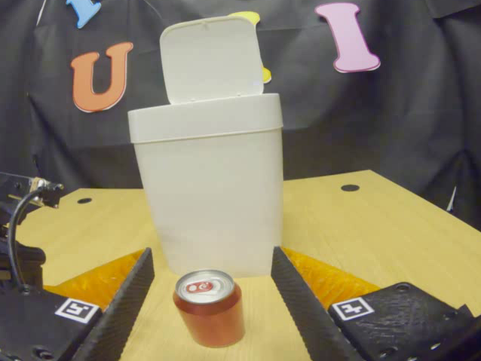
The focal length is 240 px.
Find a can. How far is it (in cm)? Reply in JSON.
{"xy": [222, 325], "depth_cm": 15.3}
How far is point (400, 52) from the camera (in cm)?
56.8
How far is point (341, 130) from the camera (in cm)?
69.3
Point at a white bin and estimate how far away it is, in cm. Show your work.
Pixel: (206, 138)
Endpoints: (136, 156), (281, 142)
Size in pixels = √((281 − 136)² + (156 − 142)²) = 146 px
Physical size ≈ 17.4 cm
Distance = focal length × physical size / size in pixels = 240 × 17.4 / 146 = 28.6 cm
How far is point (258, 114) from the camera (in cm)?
25.9
